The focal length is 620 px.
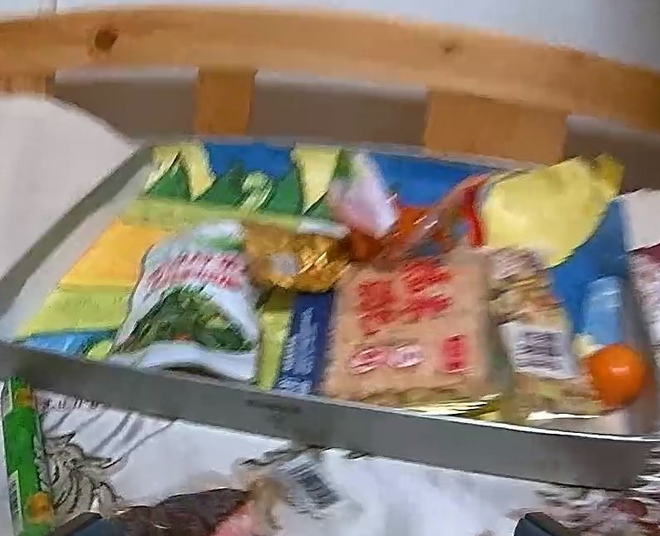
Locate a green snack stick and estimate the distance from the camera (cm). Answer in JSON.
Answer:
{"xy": [26, 461], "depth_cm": 23.4}

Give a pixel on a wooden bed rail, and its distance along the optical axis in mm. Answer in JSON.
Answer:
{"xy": [307, 46], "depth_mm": 479}

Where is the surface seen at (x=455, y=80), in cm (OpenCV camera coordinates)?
(10.0, -15.3, 47.9)

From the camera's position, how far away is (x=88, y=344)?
329 mm

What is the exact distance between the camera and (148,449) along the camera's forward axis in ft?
0.846

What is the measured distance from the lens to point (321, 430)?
0.850 ft

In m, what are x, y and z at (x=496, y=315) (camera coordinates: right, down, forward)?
(0.080, 0.021, 0.292)

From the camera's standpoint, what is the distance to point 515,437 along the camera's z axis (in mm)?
236

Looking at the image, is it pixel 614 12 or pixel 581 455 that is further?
pixel 614 12

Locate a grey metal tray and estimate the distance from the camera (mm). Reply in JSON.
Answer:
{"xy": [307, 424], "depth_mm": 259}

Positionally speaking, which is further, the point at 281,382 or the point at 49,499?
the point at 281,382

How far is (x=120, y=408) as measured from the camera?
0.281 metres

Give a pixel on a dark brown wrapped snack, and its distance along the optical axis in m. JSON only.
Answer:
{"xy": [186, 517], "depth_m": 0.219}

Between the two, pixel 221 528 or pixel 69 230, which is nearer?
pixel 221 528

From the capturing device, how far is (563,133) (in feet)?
1.601

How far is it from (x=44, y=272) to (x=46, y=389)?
10.2cm

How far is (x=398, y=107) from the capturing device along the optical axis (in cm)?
50.3

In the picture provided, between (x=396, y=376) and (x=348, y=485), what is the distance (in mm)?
50

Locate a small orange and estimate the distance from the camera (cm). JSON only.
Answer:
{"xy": [618, 371], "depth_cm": 26.0}

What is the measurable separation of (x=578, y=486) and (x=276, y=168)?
0.318 metres

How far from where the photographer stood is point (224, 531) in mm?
217

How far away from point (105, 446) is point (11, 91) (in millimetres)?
393
